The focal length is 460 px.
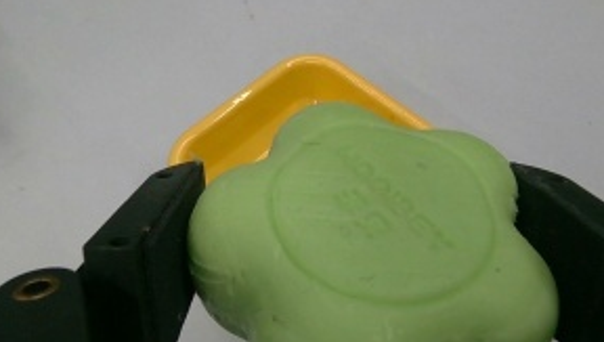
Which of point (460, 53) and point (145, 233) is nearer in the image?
point (145, 233)

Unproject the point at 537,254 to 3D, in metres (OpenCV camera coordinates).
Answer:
(0.040, 0.014, 0.076)

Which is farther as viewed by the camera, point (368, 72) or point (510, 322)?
point (368, 72)

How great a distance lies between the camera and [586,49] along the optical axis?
257mm

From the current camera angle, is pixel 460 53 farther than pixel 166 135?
Yes

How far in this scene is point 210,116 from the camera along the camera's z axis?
0.621ft

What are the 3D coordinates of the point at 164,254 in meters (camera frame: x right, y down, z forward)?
(-0.022, 0.013, 0.073)

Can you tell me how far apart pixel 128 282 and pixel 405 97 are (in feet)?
0.652

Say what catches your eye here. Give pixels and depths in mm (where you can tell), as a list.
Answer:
- green flower-shaped soap [374,261]: 68 mm
- dish [275,114]

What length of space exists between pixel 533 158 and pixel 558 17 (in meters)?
0.110

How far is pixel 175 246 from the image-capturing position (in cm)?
7.8

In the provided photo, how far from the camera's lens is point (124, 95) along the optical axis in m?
0.244

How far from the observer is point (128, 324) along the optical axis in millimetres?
69

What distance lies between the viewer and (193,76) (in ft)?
0.822

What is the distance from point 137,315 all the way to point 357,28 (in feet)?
0.767

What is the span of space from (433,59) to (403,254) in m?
0.209

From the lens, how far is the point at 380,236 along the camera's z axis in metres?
0.071

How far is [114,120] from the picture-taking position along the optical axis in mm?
235
